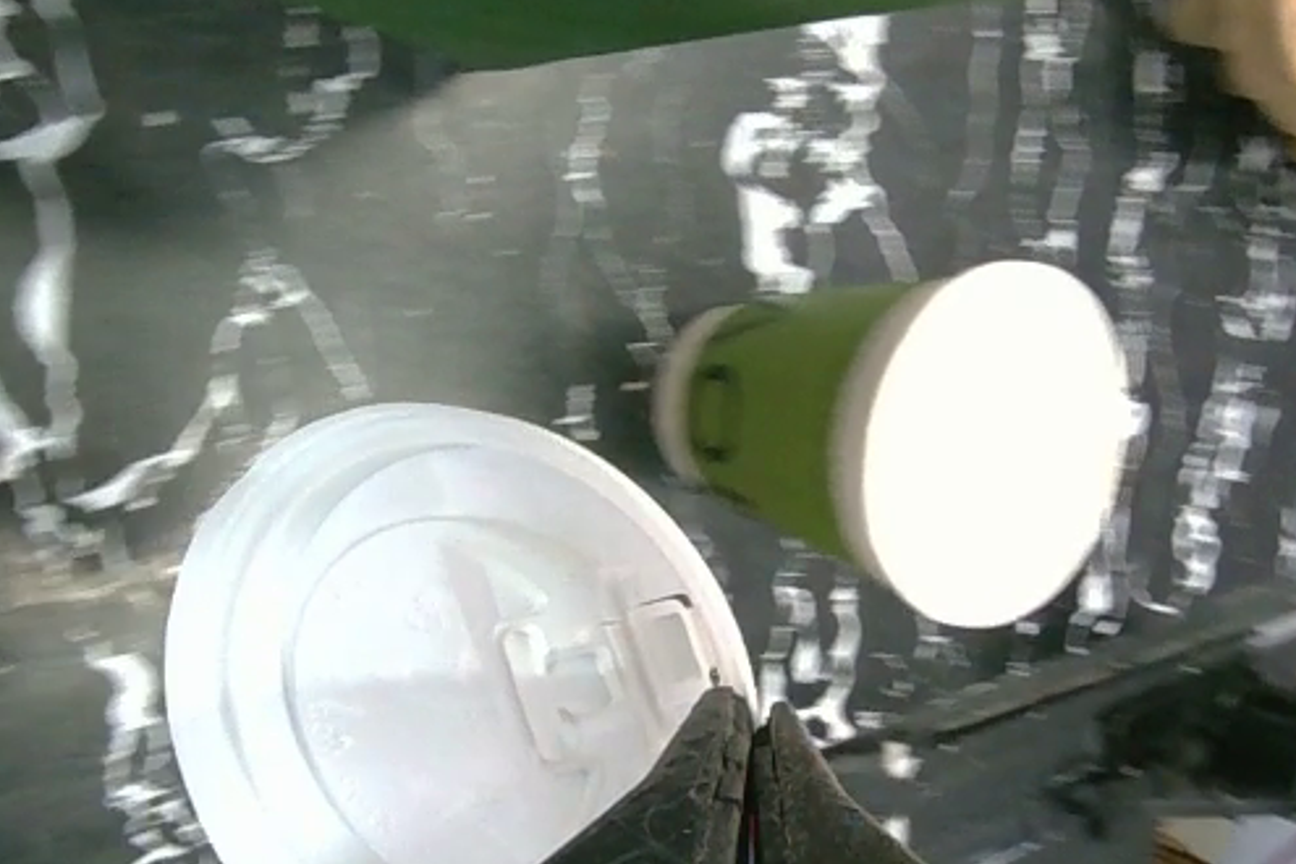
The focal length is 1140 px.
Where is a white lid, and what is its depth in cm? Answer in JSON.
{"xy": [983, 430], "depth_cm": 26.7}
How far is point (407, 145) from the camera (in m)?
0.28
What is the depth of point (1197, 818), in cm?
59.2
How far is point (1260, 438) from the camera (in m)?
0.56
